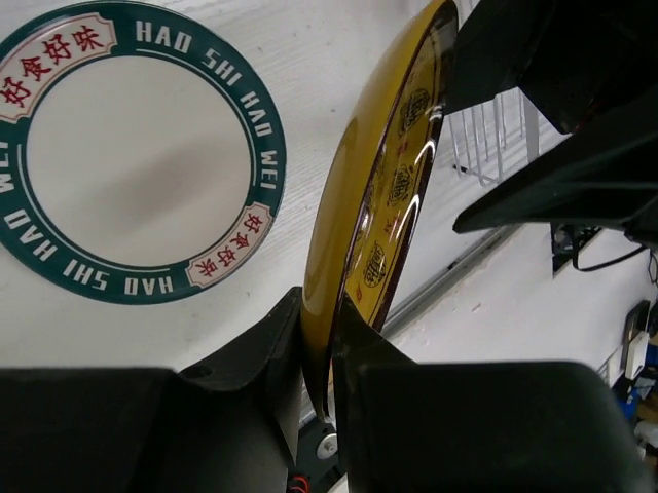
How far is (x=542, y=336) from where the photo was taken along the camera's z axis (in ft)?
2.170

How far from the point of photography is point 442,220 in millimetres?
442

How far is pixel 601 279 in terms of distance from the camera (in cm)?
73.7

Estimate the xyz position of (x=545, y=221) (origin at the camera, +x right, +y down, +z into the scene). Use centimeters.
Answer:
(9.2, -1.3, 17.3)

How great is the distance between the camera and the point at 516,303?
0.581 m

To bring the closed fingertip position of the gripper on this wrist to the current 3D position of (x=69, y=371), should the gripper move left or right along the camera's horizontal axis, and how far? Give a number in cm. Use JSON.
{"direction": "left", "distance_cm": 1.7}

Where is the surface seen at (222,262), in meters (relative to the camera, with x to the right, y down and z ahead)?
(-0.079, 0.007, 0.290)

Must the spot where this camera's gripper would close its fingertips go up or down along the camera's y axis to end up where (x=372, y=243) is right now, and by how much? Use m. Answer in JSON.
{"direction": "up", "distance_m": 0.020}

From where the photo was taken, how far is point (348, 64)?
1.044 feet

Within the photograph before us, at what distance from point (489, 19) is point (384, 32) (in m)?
0.187

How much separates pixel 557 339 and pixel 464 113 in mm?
491

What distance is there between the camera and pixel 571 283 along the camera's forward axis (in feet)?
2.189

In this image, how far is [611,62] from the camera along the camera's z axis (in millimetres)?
163

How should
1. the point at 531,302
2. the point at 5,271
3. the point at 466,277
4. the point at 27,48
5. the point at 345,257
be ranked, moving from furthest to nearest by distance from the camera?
the point at 531,302
the point at 466,277
the point at 5,271
the point at 27,48
the point at 345,257

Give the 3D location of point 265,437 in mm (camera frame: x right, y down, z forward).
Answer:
(-12, 32, 70)

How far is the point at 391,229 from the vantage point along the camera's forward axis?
210 millimetres

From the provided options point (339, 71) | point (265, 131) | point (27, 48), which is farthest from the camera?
point (339, 71)

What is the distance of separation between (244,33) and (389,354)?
26.0 centimetres

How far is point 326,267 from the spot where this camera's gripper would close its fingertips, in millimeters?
47

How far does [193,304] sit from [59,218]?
10.7 centimetres

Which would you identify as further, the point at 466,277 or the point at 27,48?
the point at 466,277

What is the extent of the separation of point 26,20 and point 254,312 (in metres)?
0.233

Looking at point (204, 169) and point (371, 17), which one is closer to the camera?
point (204, 169)

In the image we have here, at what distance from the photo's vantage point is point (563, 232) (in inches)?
22.99

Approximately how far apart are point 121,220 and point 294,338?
191 mm

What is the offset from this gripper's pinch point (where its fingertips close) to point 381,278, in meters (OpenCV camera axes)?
(0.032, -0.002, 0.059)

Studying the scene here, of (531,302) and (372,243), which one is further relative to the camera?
(531,302)
